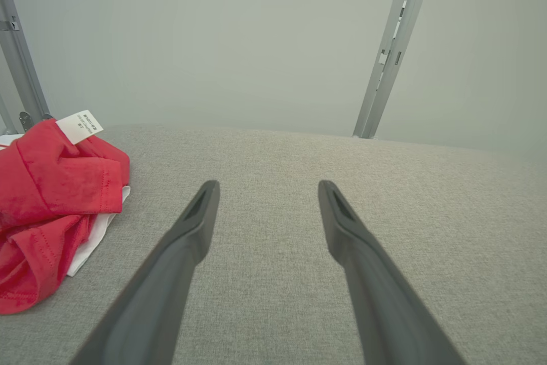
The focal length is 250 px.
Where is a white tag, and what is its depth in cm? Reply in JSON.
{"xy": [79, 125], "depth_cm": 23.7}
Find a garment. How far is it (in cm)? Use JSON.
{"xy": [48, 183], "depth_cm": 20.0}
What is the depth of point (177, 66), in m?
0.683
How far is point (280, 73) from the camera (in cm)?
70.3
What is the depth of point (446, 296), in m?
0.205
